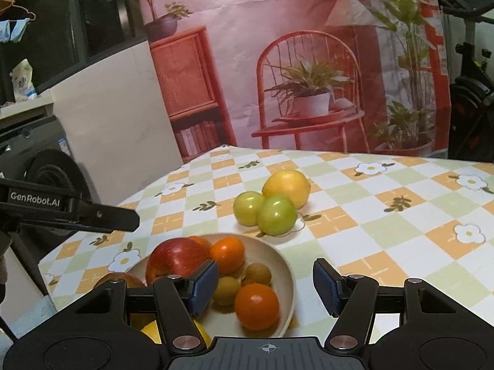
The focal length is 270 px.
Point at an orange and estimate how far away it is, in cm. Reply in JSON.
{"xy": [257, 307], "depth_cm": 19.2}
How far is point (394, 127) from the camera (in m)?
1.03
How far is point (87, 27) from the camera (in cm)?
99.4
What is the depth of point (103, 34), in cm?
104.4
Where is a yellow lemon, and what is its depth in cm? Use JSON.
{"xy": [290, 183], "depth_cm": 34.3}
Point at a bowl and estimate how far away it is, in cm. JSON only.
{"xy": [219, 320], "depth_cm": 21.9}
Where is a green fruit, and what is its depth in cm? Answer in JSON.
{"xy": [247, 205], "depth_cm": 34.1}
